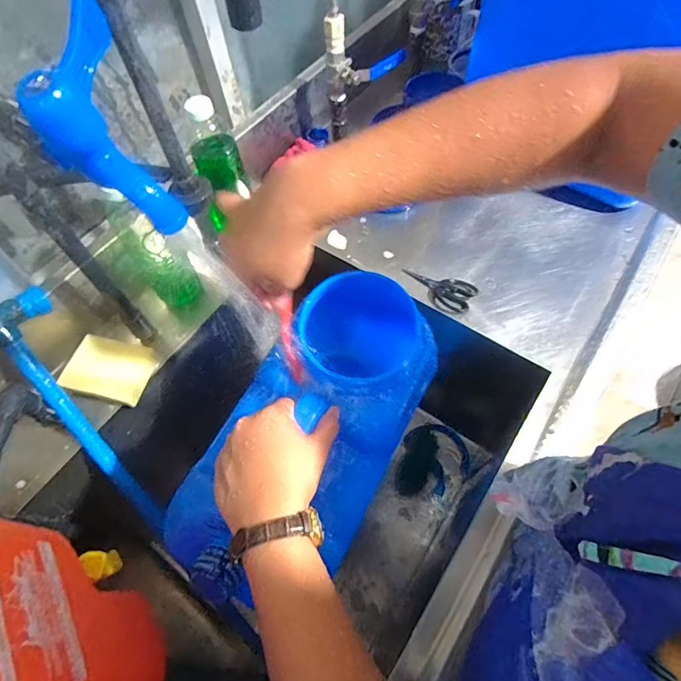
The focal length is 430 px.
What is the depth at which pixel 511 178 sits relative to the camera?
28.9 cm

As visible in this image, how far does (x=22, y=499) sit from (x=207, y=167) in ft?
1.50

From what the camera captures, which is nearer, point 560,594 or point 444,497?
point 560,594

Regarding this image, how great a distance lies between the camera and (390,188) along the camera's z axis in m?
0.29

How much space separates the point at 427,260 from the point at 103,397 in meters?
0.47

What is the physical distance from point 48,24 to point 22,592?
581mm

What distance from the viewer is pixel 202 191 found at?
523 mm

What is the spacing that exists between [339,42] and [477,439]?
2.290 feet

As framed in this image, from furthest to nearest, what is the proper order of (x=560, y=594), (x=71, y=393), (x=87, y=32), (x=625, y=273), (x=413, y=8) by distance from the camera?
(x=413, y=8)
(x=625, y=273)
(x=71, y=393)
(x=560, y=594)
(x=87, y=32)

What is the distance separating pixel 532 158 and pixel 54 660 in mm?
445

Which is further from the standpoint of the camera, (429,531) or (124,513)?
(429,531)

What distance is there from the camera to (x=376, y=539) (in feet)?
2.55

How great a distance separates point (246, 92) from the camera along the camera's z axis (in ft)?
2.38

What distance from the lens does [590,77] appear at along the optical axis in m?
0.26

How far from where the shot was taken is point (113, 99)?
59.7 cm

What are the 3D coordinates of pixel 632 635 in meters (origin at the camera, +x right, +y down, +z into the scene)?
(0.132, 0.133, 0.194)

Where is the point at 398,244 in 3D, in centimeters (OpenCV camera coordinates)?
(8.7, -14.5, 64.4)

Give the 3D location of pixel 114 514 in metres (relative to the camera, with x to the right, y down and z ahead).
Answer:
(-0.339, 0.262, 0.645)

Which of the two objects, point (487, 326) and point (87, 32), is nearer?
point (87, 32)

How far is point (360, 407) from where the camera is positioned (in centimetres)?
41.0

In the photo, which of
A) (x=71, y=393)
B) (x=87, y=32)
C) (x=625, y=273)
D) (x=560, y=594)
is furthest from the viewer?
(x=625, y=273)

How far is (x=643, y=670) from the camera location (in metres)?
0.19

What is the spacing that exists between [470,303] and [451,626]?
15.39 inches
